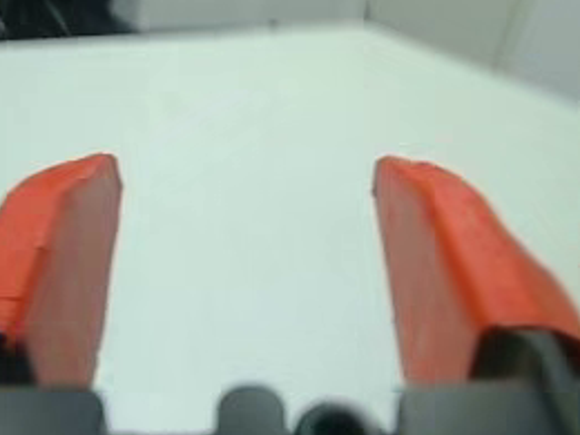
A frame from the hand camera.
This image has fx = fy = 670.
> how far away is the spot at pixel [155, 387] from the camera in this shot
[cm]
about 30.1 cm
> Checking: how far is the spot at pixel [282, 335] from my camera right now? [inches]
about 13.9 in
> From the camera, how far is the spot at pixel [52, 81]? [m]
about 0.697 m
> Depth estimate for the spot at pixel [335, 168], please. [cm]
about 58.8 cm
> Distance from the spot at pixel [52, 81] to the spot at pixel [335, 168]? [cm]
about 32.5 cm
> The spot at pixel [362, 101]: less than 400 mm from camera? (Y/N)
N
